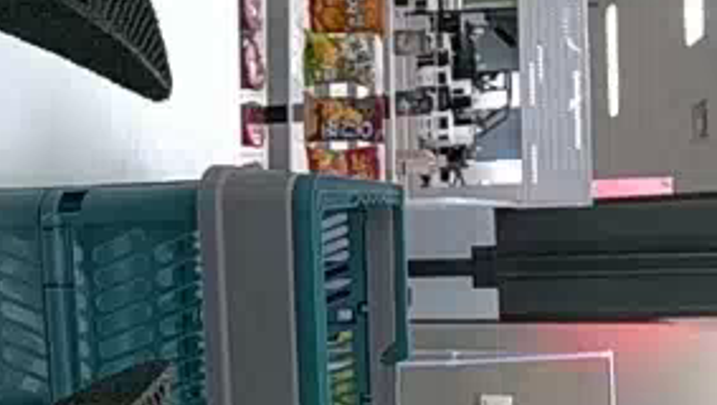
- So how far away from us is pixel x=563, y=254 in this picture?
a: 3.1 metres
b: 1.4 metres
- b
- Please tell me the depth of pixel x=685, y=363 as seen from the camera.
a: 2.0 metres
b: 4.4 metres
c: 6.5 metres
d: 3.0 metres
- a
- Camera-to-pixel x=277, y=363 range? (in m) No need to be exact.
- 0.3 metres
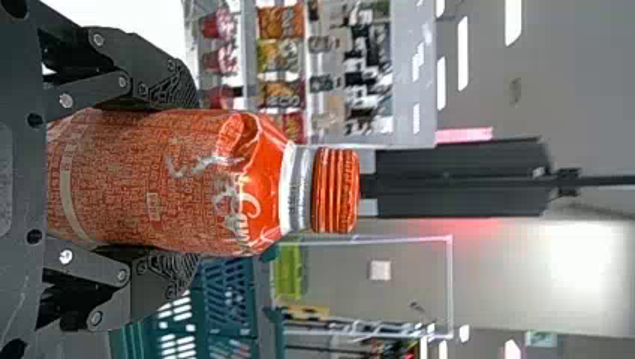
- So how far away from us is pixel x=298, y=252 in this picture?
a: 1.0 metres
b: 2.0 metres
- b
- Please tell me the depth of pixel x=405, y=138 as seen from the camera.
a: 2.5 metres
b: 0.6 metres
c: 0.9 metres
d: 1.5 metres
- d
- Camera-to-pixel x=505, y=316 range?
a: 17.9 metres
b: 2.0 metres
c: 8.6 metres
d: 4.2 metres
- b
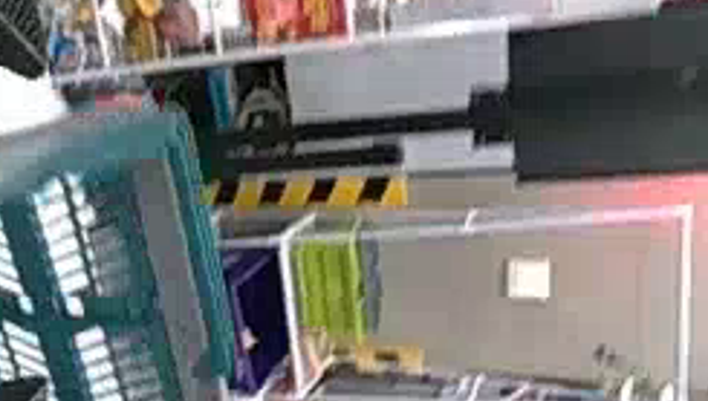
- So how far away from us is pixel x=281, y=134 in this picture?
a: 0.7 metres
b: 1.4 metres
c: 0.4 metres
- b
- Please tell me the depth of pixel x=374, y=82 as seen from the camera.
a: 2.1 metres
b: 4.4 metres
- a
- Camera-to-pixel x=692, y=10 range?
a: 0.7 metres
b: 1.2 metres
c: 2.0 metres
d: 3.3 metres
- b
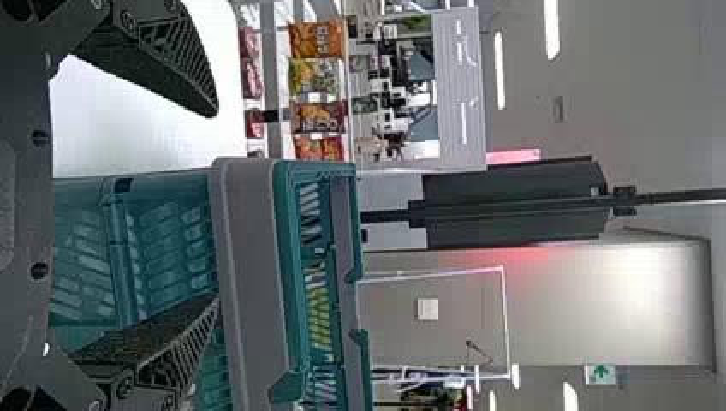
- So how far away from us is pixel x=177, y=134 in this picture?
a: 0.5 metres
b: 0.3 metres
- a
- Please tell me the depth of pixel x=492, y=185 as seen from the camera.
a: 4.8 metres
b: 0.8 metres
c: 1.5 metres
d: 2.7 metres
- c
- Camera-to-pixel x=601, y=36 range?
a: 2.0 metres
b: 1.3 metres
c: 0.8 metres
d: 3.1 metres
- d
